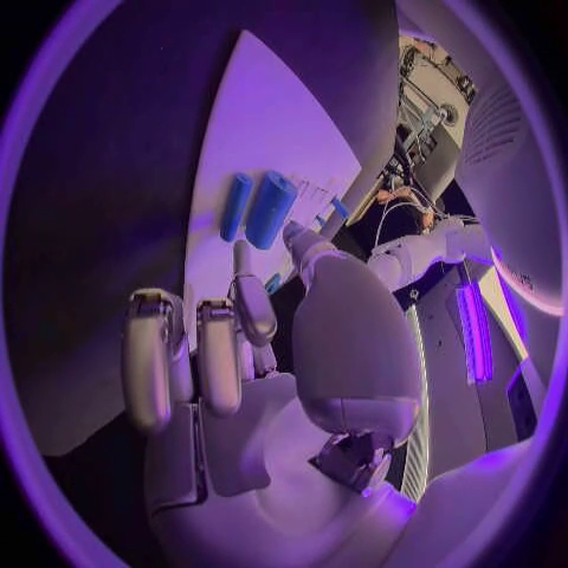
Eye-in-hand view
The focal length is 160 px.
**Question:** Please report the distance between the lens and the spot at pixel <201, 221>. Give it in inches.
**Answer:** 4.6 in from the camera.

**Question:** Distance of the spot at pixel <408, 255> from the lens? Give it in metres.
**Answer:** About 0.356 m from the camera.

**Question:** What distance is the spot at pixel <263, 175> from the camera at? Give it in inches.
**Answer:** I'd say 5.2 in.

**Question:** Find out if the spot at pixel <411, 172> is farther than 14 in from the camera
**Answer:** Yes

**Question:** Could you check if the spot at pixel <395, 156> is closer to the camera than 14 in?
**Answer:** No

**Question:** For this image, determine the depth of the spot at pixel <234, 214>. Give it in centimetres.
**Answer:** The spot at pixel <234, 214> sits about 11.9 cm away.

